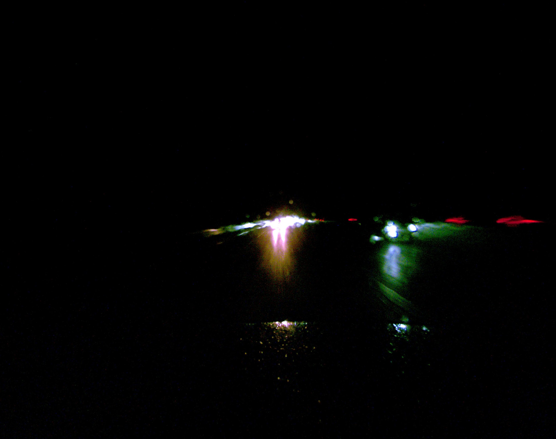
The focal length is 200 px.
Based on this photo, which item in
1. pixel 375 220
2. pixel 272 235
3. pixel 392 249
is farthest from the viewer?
pixel 272 235

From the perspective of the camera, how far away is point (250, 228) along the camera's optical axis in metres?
33.2

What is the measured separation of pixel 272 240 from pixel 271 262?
7.63 metres

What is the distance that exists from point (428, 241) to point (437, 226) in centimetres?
833

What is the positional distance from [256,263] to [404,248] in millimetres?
7553

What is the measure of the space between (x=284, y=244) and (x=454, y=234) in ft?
43.6

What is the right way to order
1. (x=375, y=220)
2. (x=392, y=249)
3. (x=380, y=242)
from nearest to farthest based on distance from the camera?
1. (x=392, y=249)
2. (x=380, y=242)
3. (x=375, y=220)

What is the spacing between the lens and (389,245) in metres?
10.9

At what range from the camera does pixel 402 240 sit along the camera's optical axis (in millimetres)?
12823

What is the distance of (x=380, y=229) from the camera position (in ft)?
45.4

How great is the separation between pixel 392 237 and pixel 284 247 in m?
8.23

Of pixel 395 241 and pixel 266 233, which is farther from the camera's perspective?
pixel 266 233

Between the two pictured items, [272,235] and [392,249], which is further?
[272,235]

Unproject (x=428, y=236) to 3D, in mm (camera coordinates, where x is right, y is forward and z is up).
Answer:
(10969, 14341, -1084)

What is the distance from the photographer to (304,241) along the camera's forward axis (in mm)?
13657

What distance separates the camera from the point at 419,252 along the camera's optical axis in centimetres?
864

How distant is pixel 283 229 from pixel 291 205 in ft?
85.9

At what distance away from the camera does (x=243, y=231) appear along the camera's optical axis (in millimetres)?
25652

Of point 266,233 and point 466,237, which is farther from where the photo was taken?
point 266,233

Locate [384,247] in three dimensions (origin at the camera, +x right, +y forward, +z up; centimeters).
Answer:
(552, 1026, -135)

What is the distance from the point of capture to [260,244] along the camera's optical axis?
43.5ft

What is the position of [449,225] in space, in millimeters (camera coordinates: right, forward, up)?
(14617, 16779, -341)

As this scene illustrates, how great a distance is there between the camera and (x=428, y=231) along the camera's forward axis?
18.6m
